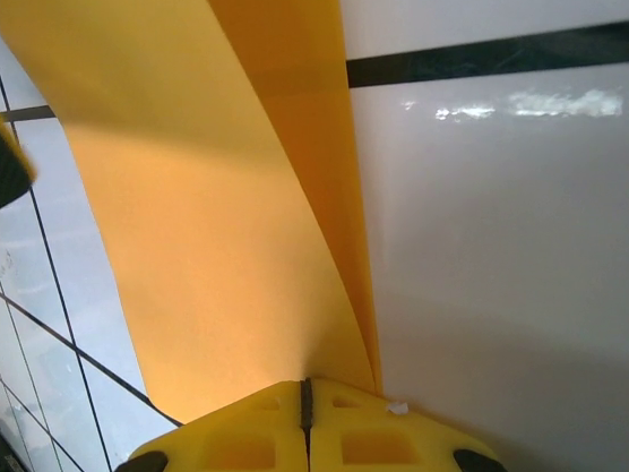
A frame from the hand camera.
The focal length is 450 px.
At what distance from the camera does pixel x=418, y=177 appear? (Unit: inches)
roughly 2.5 inches
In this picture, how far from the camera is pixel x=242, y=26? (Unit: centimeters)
roughly 7.5 centimeters
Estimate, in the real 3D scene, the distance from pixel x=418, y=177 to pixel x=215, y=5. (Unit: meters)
roughly 0.046 meters
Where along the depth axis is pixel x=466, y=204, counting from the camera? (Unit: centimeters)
roughly 6.1 centimeters
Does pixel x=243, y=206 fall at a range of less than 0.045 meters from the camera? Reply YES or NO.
NO
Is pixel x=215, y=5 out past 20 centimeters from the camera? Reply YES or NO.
NO
